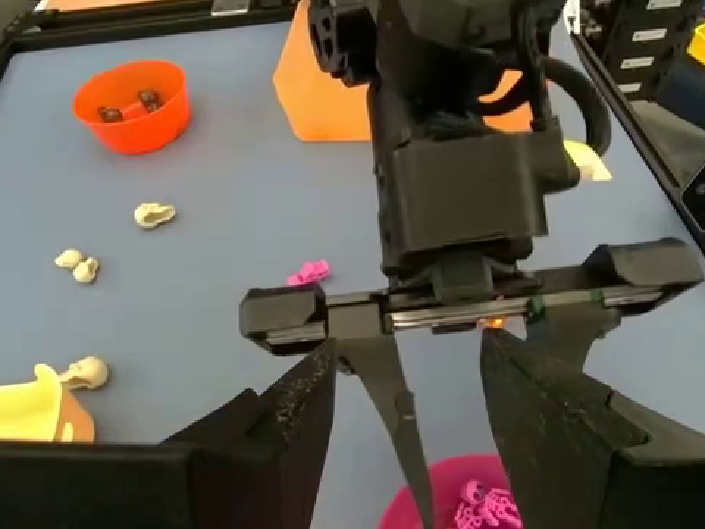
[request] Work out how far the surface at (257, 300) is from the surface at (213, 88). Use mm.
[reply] 447 mm
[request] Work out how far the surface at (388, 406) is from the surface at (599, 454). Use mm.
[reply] 133 mm
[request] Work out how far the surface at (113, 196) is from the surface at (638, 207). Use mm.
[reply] 479 mm
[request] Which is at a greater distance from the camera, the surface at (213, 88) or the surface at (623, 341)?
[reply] the surface at (213, 88)
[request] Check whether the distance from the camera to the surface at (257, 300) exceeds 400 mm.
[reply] no
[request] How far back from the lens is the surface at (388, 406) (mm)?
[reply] 188 mm
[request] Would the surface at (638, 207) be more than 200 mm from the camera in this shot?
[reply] yes
